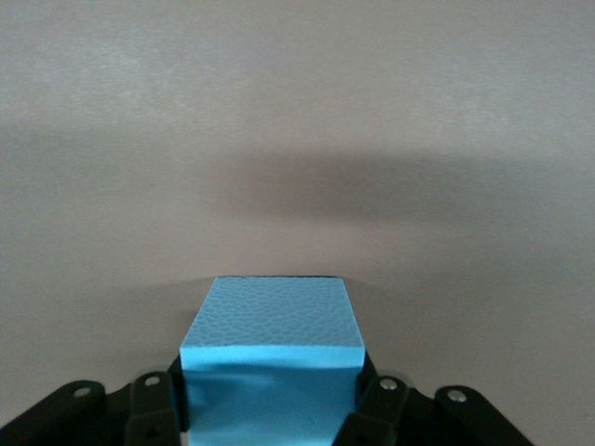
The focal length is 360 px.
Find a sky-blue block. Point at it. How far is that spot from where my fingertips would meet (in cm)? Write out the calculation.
Where the fingertips would meet: pixel (277, 363), depth ≈ 16.4 cm
Sky-blue block: pixel (273, 350), depth ≈ 12.2 cm
Forward = object depth - fingertip depth = 12.2 - 16.4 = -4.2 cm
Right of the fingertips ≈ 0.1 cm
Down from the fingertips ≈ -2.0 cm
Straight-line distance = sqrt(forward^2 + right^2 + down^2) = sqrt((-4.2)^2 + 0.1^2 + (-2.0)^2) = 4.7 cm
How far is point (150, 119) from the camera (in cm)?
15.7
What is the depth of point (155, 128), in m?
0.16
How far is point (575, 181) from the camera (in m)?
0.17
